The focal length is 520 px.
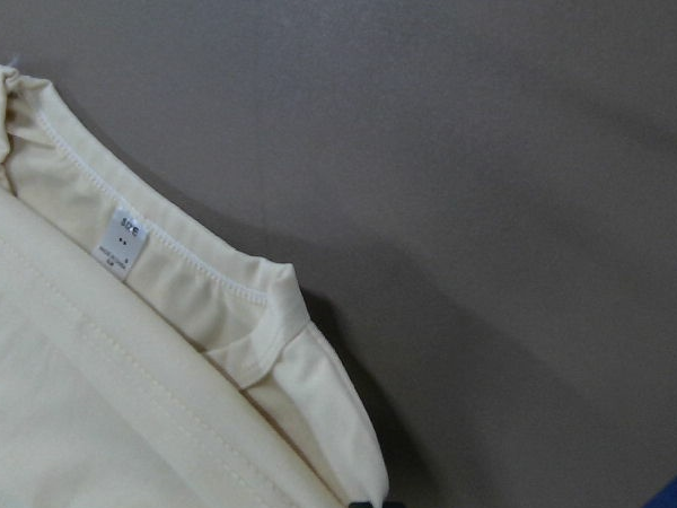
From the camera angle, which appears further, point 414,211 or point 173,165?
point 173,165

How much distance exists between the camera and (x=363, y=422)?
16.2cm

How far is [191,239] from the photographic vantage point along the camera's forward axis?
204 mm

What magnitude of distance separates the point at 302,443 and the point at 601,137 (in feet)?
0.456

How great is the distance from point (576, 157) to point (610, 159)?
10 millimetres

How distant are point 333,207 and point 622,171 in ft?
0.314

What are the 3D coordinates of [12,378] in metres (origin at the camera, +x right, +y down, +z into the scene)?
(-0.145, 0.056, 0.230)

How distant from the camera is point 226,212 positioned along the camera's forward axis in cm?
20.8

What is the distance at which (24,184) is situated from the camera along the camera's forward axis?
235 millimetres

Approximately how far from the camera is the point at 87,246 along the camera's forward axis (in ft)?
0.726

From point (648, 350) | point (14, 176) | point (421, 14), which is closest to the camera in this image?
point (648, 350)

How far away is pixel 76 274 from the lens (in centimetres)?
21.2

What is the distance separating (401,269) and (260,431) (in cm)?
7.4

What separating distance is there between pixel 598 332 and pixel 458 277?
0.152 feet

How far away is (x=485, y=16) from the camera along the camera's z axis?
176 mm

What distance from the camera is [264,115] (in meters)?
0.202

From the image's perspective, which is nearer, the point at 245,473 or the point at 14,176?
the point at 245,473

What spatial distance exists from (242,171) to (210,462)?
0.353 feet

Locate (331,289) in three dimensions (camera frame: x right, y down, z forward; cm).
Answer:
(-0.3, 1.3, 19.4)

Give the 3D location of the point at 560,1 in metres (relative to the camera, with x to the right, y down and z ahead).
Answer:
(0.072, -0.082, 0.169)

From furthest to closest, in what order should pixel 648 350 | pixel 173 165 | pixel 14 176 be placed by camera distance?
pixel 14 176
pixel 173 165
pixel 648 350

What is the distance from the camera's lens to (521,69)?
17.3 cm

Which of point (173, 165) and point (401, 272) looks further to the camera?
point (173, 165)
